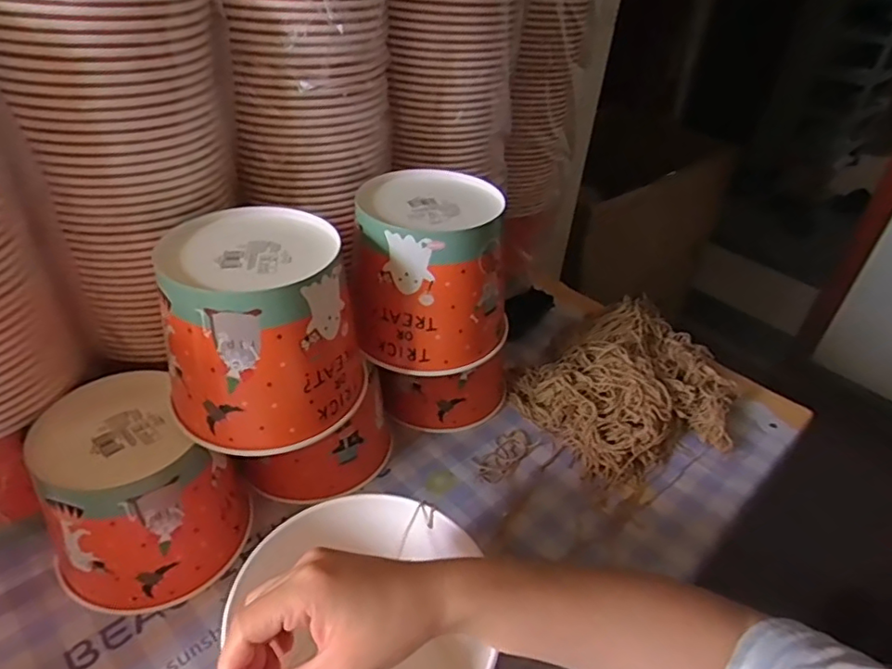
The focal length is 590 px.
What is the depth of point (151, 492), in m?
0.426
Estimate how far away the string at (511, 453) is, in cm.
63.8
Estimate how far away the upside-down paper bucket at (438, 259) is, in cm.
54.2
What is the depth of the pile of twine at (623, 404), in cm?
68.6
